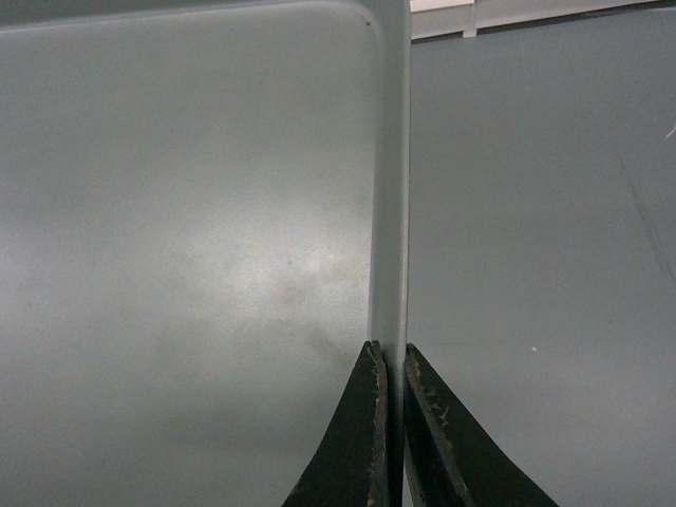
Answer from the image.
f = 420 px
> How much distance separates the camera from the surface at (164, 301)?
4.6 inches
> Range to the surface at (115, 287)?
4.7 inches
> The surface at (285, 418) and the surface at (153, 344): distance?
1.6 inches
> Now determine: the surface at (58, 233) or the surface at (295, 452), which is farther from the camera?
The surface at (58, 233)
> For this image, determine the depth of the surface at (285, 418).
4.1 inches
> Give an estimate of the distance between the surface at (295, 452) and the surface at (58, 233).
3.7 inches
